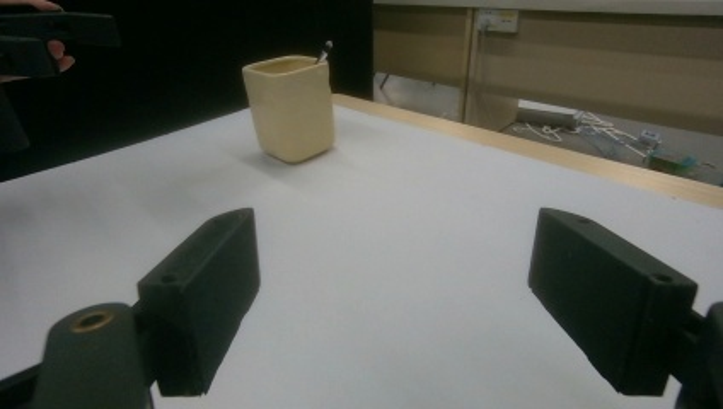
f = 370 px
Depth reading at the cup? 39 cm
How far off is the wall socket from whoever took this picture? 145 cm
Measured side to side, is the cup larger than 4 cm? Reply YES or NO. YES
